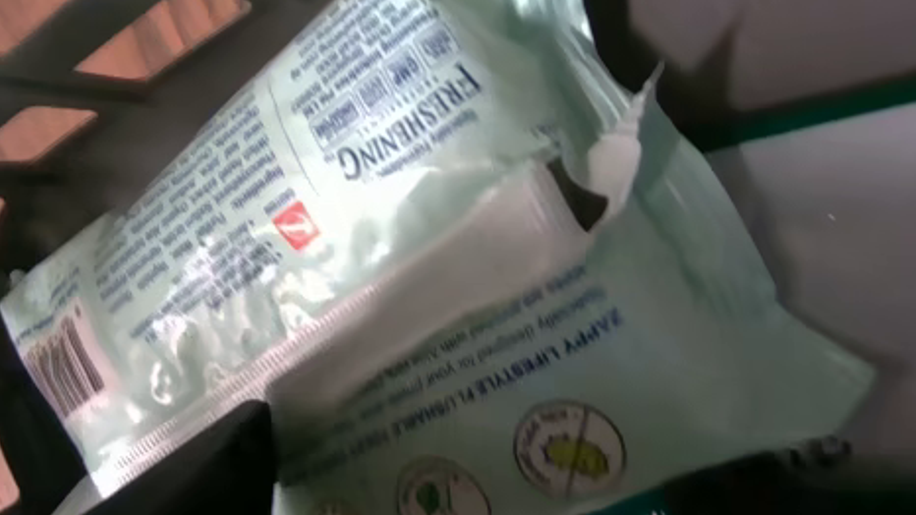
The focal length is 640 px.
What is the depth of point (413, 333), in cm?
7.6
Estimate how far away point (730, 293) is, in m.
0.075
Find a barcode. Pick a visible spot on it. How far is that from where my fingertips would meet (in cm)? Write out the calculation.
Where the fingertips would meet: at (458, 437), depth ≈ 9.5 cm
Barcode: at (63, 374), depth ≈ 10.0 cm
Forward = object depth - fingertip depth = 10.0 - 9.5 = 0.5 cm
Right of the fingertips ≈ -6.2 cm
Down from the fingertips ≈ -0.8 cm
Straight-line distance = √(forward² + right² + down²) = √(0.5² + (-6.2)² + (-0.8)²) = 6.3 cm
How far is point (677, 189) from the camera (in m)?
0.075
